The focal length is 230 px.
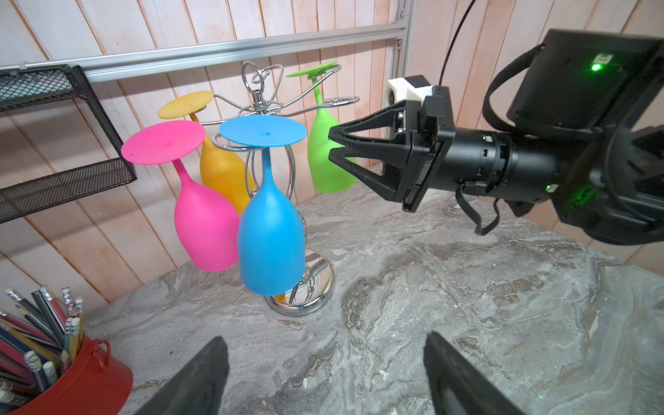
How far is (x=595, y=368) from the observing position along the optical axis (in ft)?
1.11

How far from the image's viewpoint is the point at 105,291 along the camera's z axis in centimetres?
49.1

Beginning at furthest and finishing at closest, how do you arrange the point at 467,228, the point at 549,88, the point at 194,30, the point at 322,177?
the point at 467,228
the point at 194,30
the point at 322,177
the point at 549,88

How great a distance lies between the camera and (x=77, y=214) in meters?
0.42

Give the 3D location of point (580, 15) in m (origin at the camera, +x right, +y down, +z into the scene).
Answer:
(0.490, -0.357, 0.447)

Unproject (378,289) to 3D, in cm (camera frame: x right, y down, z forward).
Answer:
(10.5, 14.0, 45.9)

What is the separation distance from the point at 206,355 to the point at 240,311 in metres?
0.40

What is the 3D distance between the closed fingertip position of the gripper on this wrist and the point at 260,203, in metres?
0.17

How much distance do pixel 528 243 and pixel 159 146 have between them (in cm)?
69.5

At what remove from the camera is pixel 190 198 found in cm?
26.6

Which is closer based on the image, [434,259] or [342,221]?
[434,259]

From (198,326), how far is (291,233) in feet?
1.04

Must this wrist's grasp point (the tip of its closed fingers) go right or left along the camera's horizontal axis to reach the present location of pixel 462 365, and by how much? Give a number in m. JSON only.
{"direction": "right", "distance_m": 0.044}

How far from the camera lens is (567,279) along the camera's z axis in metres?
0.45

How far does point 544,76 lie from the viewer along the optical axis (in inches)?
6.56

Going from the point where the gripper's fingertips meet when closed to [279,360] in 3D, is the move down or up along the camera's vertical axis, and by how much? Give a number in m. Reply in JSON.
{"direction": "down", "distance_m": 0.169}

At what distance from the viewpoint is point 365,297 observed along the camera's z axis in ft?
1.47

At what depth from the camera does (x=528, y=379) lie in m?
0.33

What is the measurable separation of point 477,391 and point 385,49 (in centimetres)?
83.1

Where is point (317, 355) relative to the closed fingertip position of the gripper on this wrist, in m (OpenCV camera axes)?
(-0.012, 0.163, 0.282)

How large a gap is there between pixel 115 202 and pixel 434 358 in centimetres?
57.7

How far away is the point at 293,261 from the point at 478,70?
67.7 centimetres

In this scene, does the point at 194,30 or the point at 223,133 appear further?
the point at 194,30

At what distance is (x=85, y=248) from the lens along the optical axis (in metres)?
0.44

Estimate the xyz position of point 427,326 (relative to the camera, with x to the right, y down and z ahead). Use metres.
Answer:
(0.176, 0.180, 0.398)

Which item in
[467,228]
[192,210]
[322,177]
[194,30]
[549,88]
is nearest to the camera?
[549,88]
